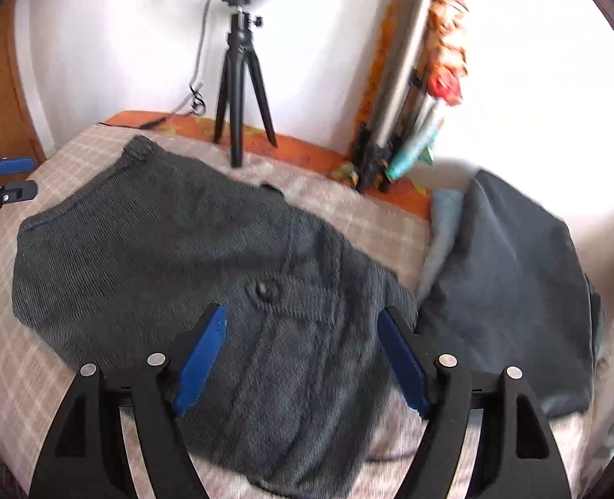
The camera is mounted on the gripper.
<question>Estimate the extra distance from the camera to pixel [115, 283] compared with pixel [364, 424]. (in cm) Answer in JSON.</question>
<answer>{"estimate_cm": 5.1}</answer>
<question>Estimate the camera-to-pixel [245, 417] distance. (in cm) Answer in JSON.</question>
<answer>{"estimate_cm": 11.9}</answer>
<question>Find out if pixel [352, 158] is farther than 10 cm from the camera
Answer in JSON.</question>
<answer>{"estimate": true}</answer>
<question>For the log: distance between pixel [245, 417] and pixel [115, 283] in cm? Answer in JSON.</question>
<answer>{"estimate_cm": 14.9}</answer>
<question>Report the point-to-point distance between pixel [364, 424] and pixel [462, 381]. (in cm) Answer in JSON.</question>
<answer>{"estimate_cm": 8.2}</answer>
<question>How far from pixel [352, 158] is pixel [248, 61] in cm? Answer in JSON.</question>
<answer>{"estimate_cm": 18.0}</answer>
